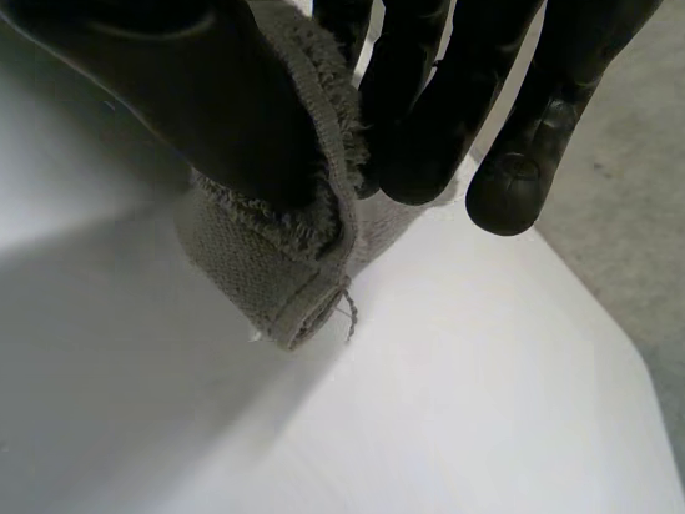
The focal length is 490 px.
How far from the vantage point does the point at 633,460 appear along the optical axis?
0.387 meters

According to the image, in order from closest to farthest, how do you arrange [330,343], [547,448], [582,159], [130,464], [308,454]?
[130,464] → [308,454] → [330,343] → [547,448] → [582,159]

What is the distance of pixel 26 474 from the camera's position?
12.0 cm

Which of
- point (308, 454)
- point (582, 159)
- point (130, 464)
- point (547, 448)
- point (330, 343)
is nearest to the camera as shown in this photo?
point (130, 464)

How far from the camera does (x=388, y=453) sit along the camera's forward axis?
0.203 m

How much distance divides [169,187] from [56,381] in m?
0.102

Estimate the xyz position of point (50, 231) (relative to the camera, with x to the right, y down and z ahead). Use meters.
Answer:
(-0.097, -0.009, 0.164)

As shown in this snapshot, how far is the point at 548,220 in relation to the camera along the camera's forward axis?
64.1cm

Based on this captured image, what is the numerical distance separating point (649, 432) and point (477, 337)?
0.898 ft

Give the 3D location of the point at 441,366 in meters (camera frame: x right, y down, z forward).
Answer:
(0.054, 0.059, 0.270)

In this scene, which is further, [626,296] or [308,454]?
[626,296]

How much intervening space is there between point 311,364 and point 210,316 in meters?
0.047

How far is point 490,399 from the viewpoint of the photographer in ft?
0.932

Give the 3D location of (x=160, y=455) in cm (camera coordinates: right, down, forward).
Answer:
(-5.2, 5.7, 14.3)

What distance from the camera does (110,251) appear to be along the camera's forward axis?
17.4cm

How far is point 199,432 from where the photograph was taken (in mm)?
155

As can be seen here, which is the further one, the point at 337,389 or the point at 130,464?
the point at 337,389

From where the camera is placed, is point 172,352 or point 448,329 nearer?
point 172,352

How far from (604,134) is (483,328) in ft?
1.253

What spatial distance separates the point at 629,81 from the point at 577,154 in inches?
3.84

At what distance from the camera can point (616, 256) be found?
622mm

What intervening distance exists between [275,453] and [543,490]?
0.567ft

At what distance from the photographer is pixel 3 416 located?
0.407 ft
